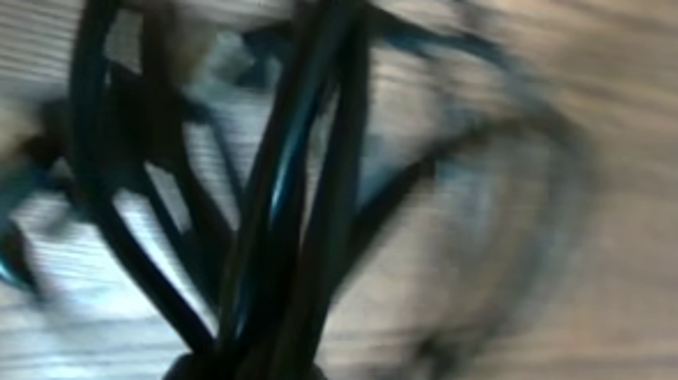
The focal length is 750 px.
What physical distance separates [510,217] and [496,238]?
1.2 cm

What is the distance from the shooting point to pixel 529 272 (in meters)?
0.35

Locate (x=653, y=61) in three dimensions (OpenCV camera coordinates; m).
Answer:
(0.122, -0.051, 0.303)

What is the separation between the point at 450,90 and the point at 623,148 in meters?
0.08

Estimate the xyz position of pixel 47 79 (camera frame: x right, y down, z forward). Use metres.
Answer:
(-0.104, -0.039, 0.255)

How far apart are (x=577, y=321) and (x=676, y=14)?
156mm

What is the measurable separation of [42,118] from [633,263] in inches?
10.61

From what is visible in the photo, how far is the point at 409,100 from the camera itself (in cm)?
29.1

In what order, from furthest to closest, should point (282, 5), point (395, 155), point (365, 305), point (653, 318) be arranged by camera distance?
point (653, 318), point (365, 305), point (395, 155), point (282, 5)

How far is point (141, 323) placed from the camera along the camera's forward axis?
32.8 cm

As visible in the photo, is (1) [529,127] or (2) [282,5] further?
(1) [529,127]

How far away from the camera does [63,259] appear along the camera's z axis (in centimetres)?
30.0

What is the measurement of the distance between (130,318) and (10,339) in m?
0.05

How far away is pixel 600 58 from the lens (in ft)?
0.98

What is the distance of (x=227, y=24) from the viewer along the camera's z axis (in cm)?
25.7

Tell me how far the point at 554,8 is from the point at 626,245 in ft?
0.42

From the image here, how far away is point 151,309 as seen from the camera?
1.063ft

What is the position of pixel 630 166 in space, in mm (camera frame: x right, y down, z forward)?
(122, -10, 331)

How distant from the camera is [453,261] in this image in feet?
1.12

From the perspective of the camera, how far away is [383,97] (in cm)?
28.8

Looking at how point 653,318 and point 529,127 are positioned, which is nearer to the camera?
point 529,127

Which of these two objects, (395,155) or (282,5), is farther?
(395,155)

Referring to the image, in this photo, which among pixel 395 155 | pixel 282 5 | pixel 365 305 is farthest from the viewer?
pixel 365 305
